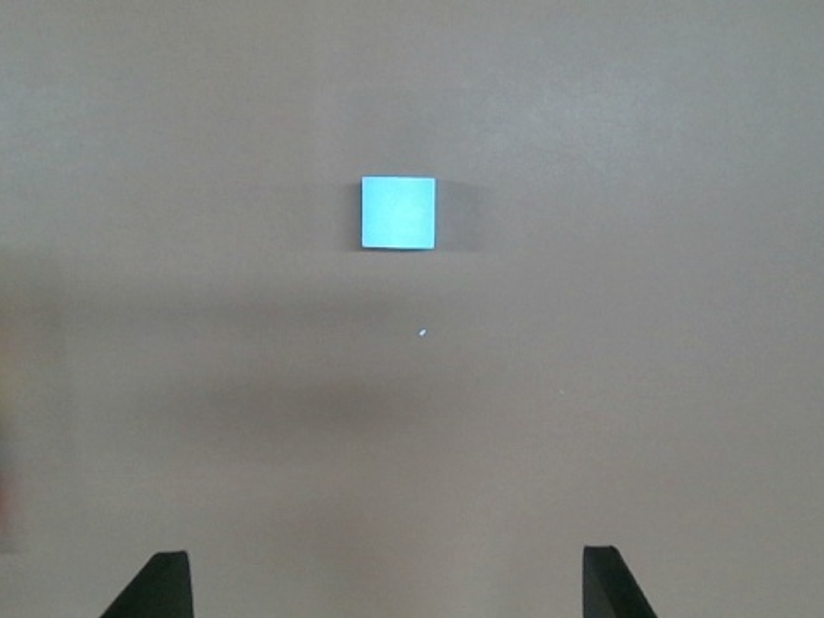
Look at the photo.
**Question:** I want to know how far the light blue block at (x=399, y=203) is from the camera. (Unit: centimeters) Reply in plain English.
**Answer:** 55.3 cm or so.

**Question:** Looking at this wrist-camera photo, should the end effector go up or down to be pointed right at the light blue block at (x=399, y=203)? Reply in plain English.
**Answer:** Up, in the camera frame.

